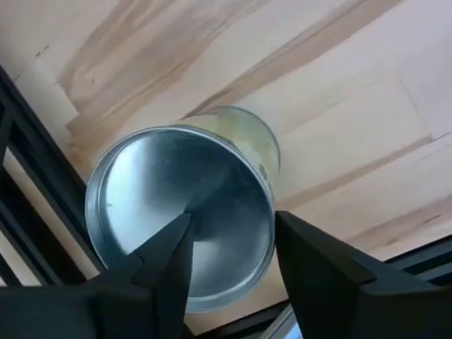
Find the offset of the can seen at (195,166) from the fingertip point, expressed in the gripper frame. Answer in cm.
1.3cm to the left, 2.3cm up, 0.2cm back

